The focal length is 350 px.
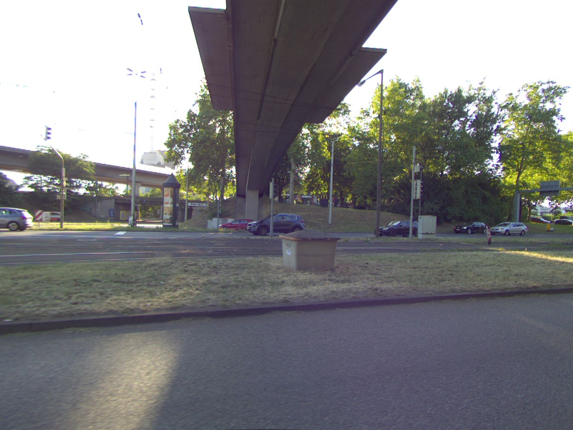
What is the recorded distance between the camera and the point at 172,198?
3323 cm

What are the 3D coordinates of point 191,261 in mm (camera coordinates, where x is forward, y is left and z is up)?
(8262, 2273, -1057)

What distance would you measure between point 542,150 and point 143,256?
67.2 metres

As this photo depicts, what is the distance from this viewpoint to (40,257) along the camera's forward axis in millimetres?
8005

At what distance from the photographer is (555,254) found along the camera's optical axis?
44.4 ft

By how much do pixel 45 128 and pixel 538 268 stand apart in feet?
81.6

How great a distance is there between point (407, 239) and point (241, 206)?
3141cm

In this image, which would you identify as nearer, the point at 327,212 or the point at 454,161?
the point at 327,212

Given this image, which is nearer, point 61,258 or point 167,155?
point 61,258

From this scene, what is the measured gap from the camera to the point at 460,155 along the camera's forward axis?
4873 centimetres

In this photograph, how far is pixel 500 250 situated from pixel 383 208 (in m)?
41.0

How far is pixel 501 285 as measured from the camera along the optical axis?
7223mm

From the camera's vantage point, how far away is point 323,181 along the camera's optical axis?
67.7 metres

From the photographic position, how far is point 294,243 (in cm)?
844

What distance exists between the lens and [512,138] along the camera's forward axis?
5617cm

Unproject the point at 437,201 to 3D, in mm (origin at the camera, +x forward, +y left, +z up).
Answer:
(49033, -20291, 1731)

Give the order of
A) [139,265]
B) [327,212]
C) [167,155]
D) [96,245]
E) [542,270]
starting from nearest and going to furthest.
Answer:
[139,265] < [542,270] < [96,245] < [327,212] < [167,155]

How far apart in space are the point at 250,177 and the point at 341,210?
15166 mm

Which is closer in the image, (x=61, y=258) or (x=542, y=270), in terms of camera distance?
(x=61, y=258)

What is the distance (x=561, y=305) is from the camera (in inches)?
249

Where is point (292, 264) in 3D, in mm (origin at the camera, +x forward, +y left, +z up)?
(8532, -134, -1145)

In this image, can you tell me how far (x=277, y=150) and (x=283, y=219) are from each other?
19.8 ft

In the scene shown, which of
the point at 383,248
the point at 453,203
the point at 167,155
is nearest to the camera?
the point at 383,248
